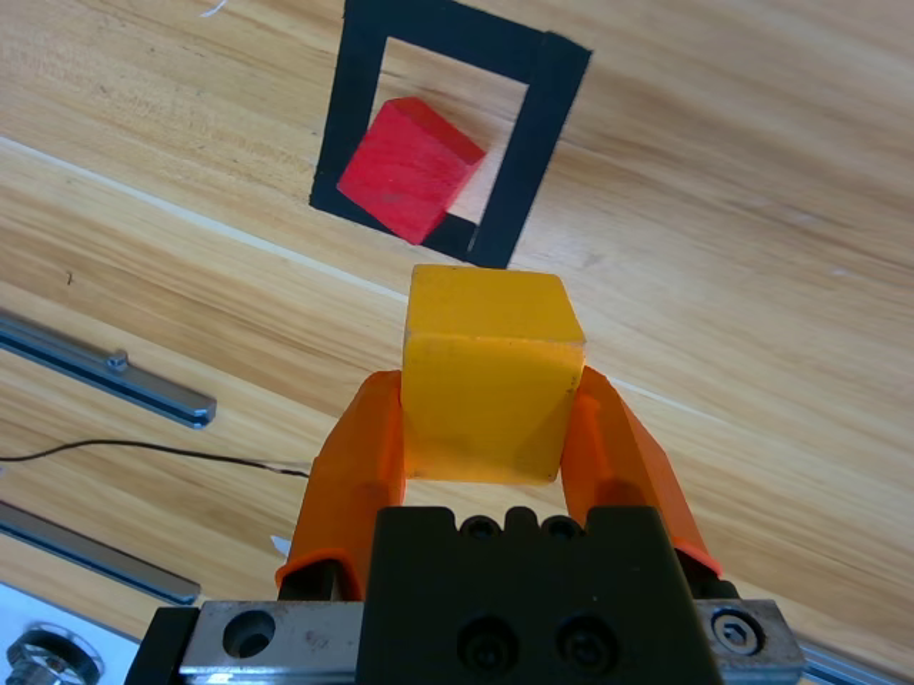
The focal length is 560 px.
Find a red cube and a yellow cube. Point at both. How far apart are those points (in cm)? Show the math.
Red cube: pixel (416, 167), depth ≈ 21.3 cm
Yellow cube: pixel (486, 374), depth ≈ 12.2 cm
Offset in the image plane ≈ 7.9 cm
Depth offset = 21.3 - 12.2 = 9.1 cm
Distance = sqrt(offset in the image plane^2 + depth offset^2) = sqrt(7.9^2 + 9.1^2) = 12.1 cm
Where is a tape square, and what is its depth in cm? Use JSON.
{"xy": [537, 140], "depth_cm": 23.7}
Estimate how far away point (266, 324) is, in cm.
31.2
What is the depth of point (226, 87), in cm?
25.6
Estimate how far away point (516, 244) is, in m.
0.260
